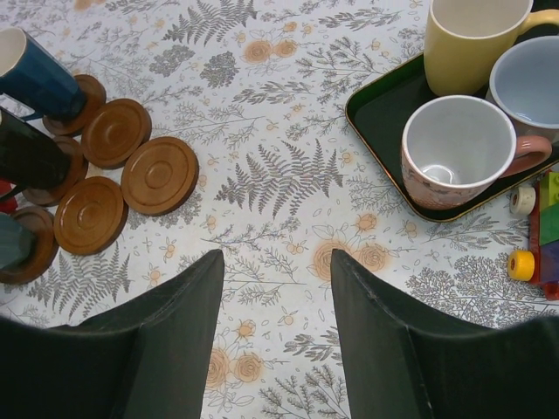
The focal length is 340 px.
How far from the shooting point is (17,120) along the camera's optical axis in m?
0.411

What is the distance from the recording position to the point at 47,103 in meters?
0.468

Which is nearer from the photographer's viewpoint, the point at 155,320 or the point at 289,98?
the point at 155,320

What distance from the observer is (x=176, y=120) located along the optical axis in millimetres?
478

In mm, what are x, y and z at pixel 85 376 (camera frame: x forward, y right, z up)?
(50, -29, -24)

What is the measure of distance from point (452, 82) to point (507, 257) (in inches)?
7.20

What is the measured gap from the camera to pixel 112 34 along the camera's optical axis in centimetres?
57.1

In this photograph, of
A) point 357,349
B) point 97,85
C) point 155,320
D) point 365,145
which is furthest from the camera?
point 97,85

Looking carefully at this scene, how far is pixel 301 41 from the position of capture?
0.467 metres

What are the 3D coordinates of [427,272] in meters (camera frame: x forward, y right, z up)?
(0.339, 0.147, -0.059)

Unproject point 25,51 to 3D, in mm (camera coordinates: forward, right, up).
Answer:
(418, -313, 200)

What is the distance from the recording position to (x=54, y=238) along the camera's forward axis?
18.01 inches

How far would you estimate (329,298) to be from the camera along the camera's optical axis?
13.98 inches

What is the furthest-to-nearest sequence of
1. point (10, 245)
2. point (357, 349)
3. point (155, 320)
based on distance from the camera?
1. point (10, 245)
2. point (357, 349)
3. point (155, 320)

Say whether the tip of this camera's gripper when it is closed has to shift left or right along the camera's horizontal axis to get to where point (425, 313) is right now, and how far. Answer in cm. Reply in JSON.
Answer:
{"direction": "right", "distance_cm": 3.5}

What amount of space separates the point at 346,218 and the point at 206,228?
0.166 metres

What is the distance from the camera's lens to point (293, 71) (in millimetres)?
455

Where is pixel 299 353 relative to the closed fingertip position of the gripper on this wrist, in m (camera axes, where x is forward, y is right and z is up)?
(0.196, 0.021, -0.123)

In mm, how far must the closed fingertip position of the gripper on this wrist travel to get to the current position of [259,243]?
244

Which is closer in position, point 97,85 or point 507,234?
point 507,234

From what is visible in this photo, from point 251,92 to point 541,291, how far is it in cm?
39.2

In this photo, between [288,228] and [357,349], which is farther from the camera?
[288,228]

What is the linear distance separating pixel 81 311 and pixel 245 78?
1.211 feet

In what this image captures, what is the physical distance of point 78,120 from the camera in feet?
1.676

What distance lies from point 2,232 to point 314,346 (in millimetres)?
382

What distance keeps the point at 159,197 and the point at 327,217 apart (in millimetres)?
214

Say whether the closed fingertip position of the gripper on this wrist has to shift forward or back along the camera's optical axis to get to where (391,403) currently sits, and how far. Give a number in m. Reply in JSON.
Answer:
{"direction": "back", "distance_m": 0.078}
